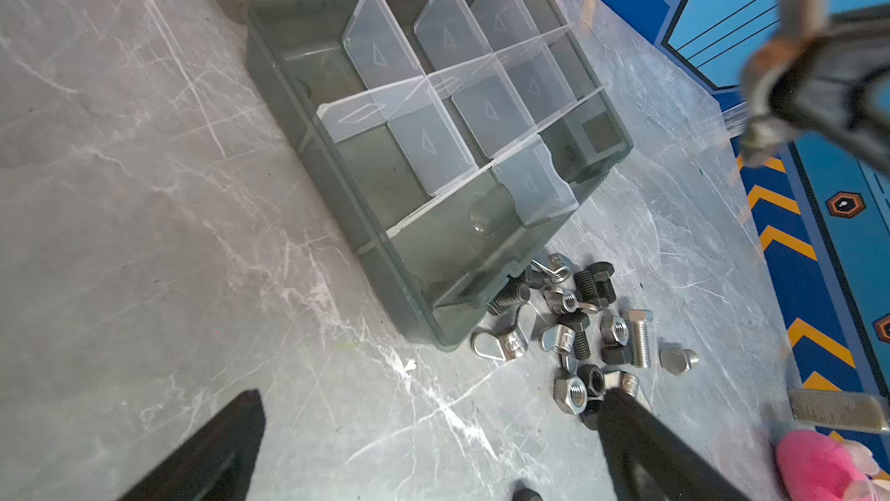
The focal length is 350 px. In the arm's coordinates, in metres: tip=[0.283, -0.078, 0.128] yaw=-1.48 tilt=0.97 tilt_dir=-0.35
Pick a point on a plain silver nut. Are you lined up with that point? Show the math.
Plain silver nut: at (569, 388)
Going straight down, the gripper lands at: (311, 387)
Gap right in the image: about 0.192 m
Gap up in the image: about -0.007 m
Image right, in the arm's axes = (cos(yaw), sin(yaw)) = (cos(-1.48), sin(-1.48)) = (0.091, -0.996)
Image up, in the arm's axes = (-sin(yaw), cos(yaw)) = (0.996, 0.091)
Move = gap right * image right + gap up * image up = 0.192 * (0.091, -0.996) + (-0.007) * (0.996, 0.091) = (0.011, -0.192) m
Goal = tip + move = (0.283, -0.078) + (0.011, -0.192) = (0.294, -0.270) m
Distance to move = sqrt(0.011^2 + (-0.192)^2) = 0.192 m
Lined up (within 0.02 m)? 0.192 >= 0.02, so no
